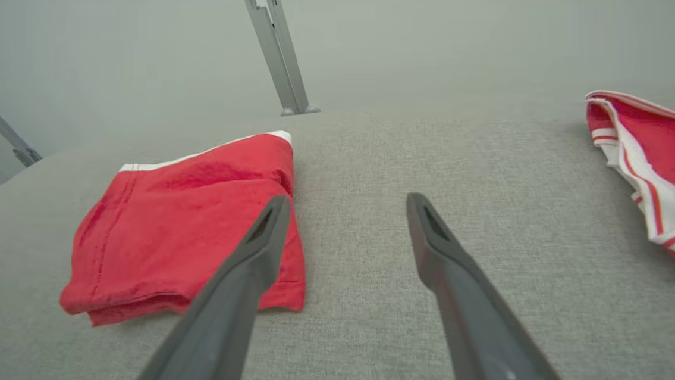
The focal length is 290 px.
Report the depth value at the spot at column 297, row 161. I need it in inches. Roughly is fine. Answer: 12
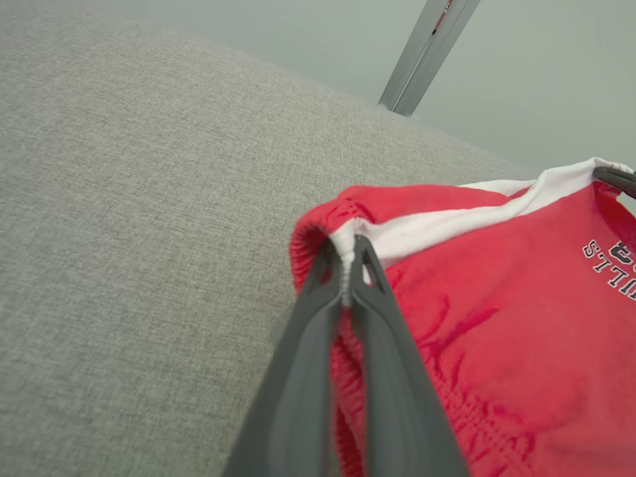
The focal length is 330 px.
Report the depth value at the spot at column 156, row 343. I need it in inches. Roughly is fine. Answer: 5
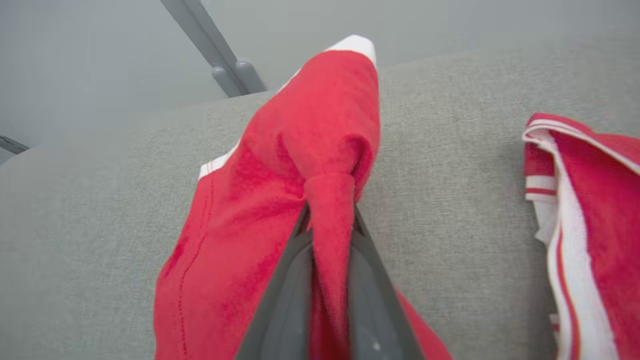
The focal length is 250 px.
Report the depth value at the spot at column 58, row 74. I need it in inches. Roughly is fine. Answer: 24
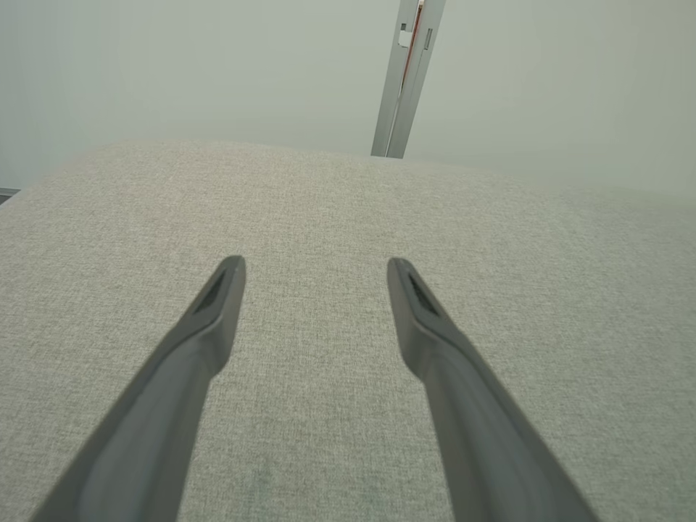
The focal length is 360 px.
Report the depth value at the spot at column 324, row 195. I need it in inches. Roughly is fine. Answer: 14
